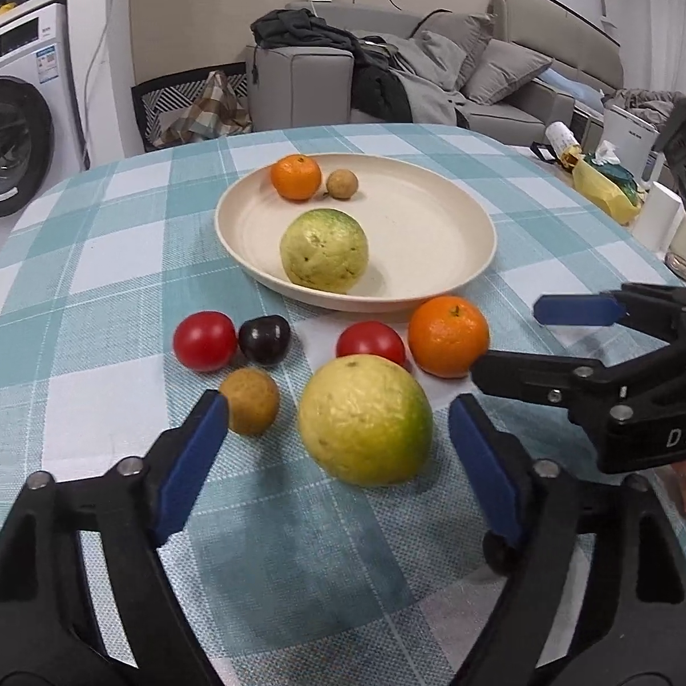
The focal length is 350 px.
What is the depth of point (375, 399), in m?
0.107
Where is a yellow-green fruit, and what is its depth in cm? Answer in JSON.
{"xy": [363, 411], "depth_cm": 10.5}
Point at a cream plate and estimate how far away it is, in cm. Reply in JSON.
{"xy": [430, 236], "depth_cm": 25.7}
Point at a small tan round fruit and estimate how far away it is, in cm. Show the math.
Location: (249, 391)
Opposite edges: (242, 368), (260, 433)
Apparent size = √((260 − 242)² + (433 − 368)²) = 67 px
True size ≈ 2.7 cm
Distance from the camera = focal length × true size ÷ apparent size = 350 × 2.7 ÷ 67 = 14.1 cm
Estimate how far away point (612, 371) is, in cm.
8.8
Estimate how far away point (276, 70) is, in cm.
87.1
